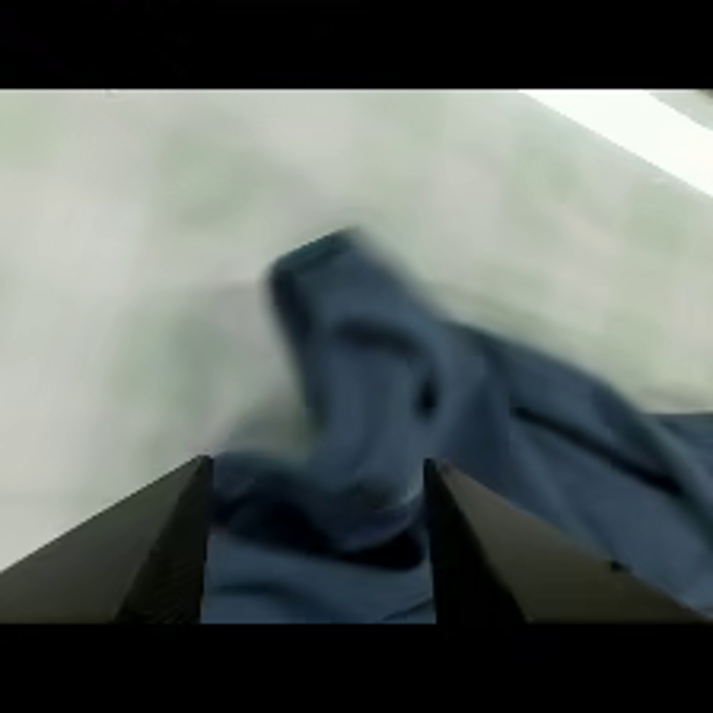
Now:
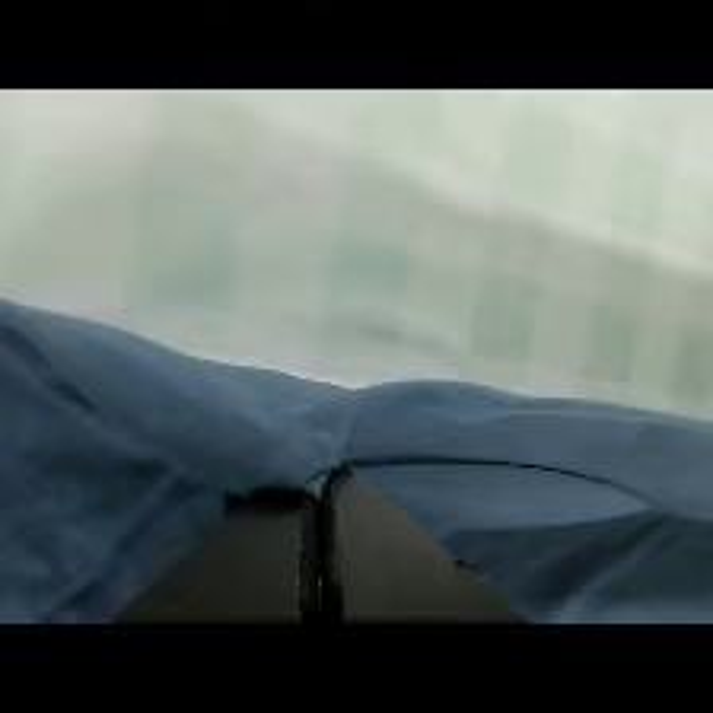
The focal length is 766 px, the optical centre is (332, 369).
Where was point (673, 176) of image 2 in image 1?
out of view
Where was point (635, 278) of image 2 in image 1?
out of view
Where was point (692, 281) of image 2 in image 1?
out of view
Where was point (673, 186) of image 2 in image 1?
out of view
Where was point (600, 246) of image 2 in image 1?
out of view
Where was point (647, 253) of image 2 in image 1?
out of view
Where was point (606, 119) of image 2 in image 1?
out of view
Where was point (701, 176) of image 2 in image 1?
out of view
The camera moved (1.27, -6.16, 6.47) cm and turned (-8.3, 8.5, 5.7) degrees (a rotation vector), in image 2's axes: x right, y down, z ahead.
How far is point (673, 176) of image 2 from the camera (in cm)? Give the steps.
In image 1: out of view, so can't triangulate
Estimated depth: about 39.8 cm
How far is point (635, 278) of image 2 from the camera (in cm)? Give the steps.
In image 1: out of view, so can't triangulate
Estimated depth: about 39.3 cm
